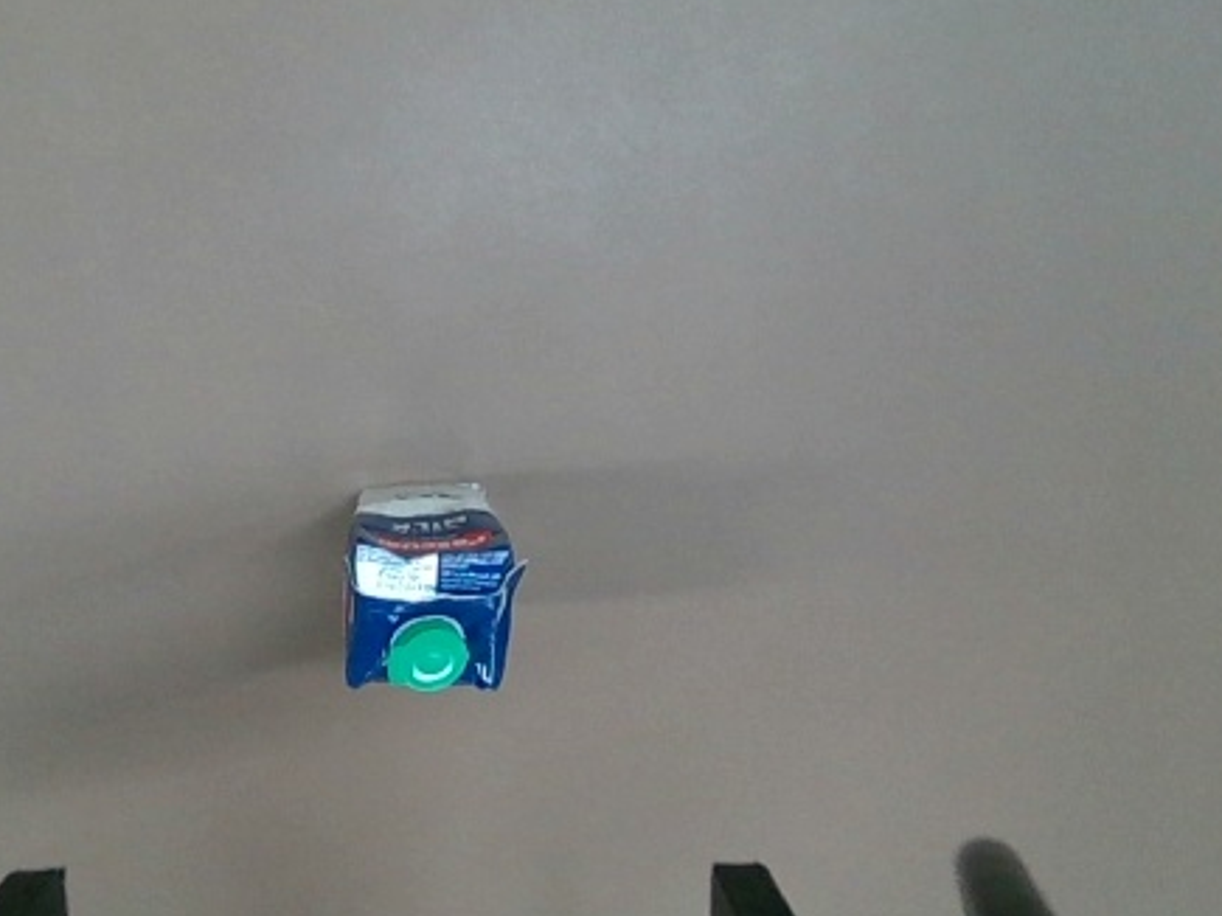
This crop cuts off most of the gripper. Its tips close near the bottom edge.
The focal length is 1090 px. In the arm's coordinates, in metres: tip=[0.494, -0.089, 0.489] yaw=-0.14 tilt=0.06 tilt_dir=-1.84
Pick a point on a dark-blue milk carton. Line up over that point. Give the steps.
Dark-blue milk carton: pixel (434, 566)
Spot straight below the gripper: (441, 444)
Offset right in the picture ≈ -0.001 m
Offset up in the picture ≈ -0.024 m
Picture right, in the arm's axes = (cos(yaw), sin(yaw)) = (cos(-0.14), sin(-0.14)) = (0.990, -0.140)
Picture up, in the arm's axes = (-sin(yaw), cos(yaw)) = (0.140, 0.990)
Move = offset right · picture right + offset up · picture up = -0.001 · (0.990, -0.140) + (-0.024) · (0.140, 0.990) = (-0.004, -0.024) m
Target = tip + move = (0.494, -0.089) + (-0.004, -0.024) = (0.490, -0.113) m
Distance to move = √((-0.004)² + (-0.024)²) = 0.024 m
Lined up before the move (within 0.02 m)? 0.024 ≥ 0.02, so no
